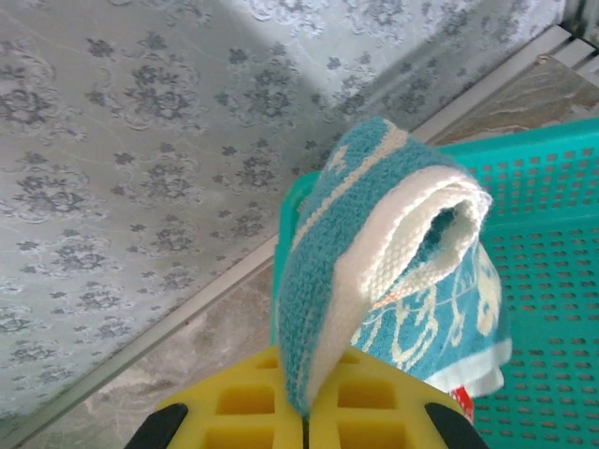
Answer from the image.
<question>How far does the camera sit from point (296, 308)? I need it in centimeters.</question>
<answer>6.9 centimeters</answer>
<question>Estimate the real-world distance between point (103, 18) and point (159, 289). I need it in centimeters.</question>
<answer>31.9 centimeters</answer>
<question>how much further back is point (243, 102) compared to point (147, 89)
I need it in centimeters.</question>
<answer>4.5 centimeters</answer>
